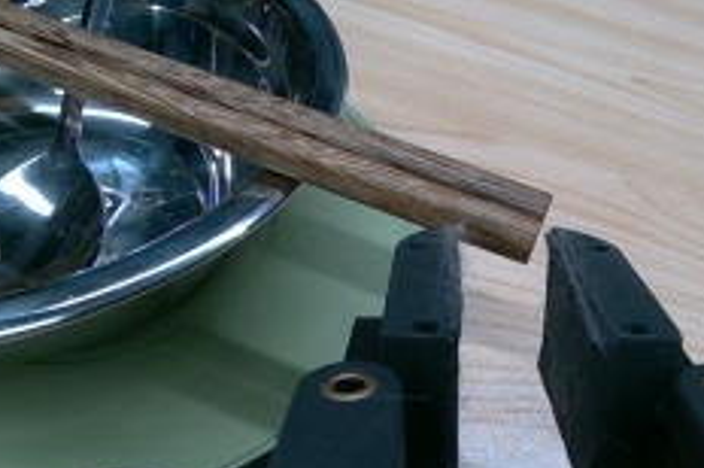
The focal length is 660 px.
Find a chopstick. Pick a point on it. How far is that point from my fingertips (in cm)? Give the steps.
Where the fingertips would meet: pixel (499, 315), depth: about 11.2 cm
Chopstick: pixel (383, 171), depth: about 9.7 cm
Ahead = object depth - fingertip depth = 9.7 - 11.2 = -1.5 cm
Right of the fingertips: about -1.8 cm
Down from the fingertips: about -2.2 cm
Straight-line distance = sqrt(ahead^2 + right^2 + down^2) = sqrt((-1.5)^2 + (-1.8)^2 + (-2.2)^2) = 3.2 cm
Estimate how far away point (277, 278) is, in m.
0.156
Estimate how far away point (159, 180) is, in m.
0.161
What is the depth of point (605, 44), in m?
0.264
